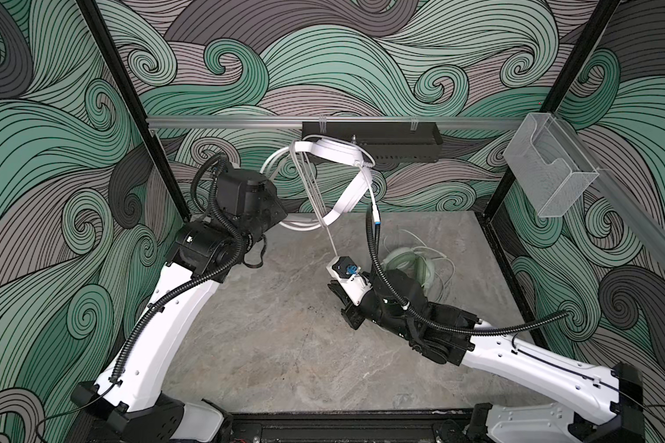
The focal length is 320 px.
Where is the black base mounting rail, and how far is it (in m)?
(329, 435), 0.763 m
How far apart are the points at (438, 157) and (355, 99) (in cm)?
29.9
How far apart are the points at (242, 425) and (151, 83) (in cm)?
94.8
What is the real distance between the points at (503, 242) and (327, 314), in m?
0.749
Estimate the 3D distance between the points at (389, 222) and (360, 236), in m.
0.143
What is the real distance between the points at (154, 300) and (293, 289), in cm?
63.9
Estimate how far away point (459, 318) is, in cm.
50.1
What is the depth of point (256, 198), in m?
0.469
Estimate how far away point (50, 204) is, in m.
0.662
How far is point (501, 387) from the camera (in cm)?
83.4
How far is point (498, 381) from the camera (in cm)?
84.3
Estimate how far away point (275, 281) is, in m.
1.048
